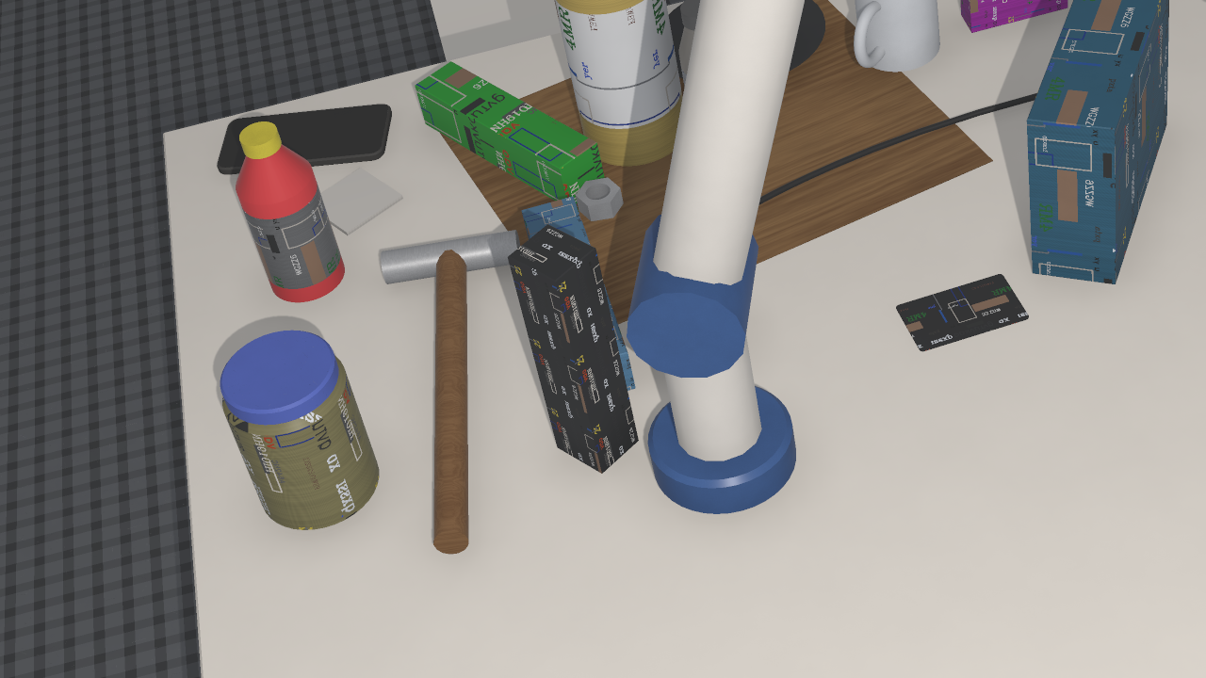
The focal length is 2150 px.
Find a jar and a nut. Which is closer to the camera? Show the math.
Jar: at (299, 429), depth ~ 148.2 cm
Nut: at (599, 199), depth ~ 177.2 cm
Compare the depths: 148.2 < 177.2
Closer to the camera: jar
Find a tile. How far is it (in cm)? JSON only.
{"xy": [358, 201], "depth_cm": 181.8}
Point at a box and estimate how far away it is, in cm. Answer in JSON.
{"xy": [574, 347], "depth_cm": 146.4}
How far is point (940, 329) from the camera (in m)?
1.598
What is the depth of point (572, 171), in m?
1.752
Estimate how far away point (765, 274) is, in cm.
167.4
